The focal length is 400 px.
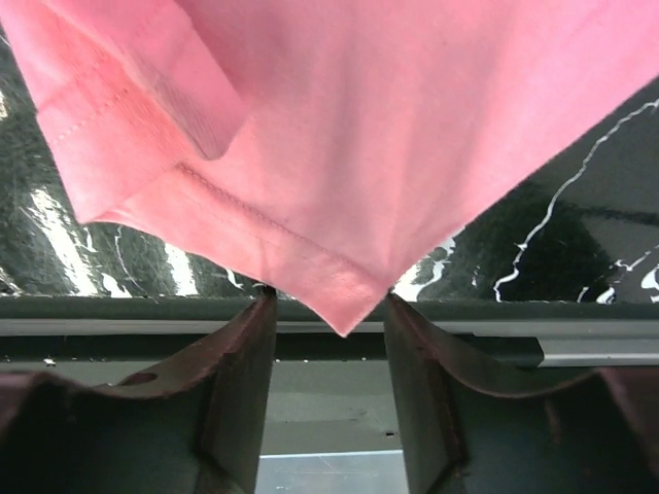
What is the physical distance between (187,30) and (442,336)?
88 millimetres

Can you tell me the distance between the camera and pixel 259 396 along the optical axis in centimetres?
11.8

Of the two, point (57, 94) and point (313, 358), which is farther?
point (313, 358)

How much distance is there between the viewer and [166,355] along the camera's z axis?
17.5 cm

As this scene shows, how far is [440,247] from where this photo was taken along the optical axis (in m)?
0.14

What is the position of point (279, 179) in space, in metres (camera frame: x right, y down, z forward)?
(-0.015, -0.019, 0.109)

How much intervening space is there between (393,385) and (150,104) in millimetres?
107

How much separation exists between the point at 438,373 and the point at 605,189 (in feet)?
0.29

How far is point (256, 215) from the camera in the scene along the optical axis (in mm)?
117

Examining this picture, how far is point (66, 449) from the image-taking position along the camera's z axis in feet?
0.13

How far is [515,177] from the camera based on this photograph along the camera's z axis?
0.11 meters

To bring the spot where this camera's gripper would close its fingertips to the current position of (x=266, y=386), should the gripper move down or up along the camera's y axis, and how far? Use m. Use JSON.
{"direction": "down", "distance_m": 0.024}

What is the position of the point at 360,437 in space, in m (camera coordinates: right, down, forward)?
(0.017, 0.116, 0.251)

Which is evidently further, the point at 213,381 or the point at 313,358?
the point at 313,358

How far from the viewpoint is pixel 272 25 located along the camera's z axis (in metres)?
0.08

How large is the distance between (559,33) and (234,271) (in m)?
0.11

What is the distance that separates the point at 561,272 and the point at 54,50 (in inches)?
6.50

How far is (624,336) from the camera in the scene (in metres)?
0.21

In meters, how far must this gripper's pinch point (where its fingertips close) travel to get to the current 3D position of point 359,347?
0.05

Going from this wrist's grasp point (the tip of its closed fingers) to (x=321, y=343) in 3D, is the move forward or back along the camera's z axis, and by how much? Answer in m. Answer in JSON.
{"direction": "forward", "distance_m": 0.036}

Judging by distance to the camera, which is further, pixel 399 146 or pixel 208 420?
pixel 399 146

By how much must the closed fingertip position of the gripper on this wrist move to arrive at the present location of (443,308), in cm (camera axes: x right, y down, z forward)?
(5.3, 0.7, 4.0)

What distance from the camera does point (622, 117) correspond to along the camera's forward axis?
0.10 meters

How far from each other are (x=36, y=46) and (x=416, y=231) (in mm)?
103

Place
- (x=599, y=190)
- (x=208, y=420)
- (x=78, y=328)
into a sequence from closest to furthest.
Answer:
1. (x=208, y=420)
2. (x=599, y=190)
3. (x=78, y=328)

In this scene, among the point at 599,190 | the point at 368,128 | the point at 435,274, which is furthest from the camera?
the point at 435,274

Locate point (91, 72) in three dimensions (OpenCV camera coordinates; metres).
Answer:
(-0.049, -0.036, 0.081)
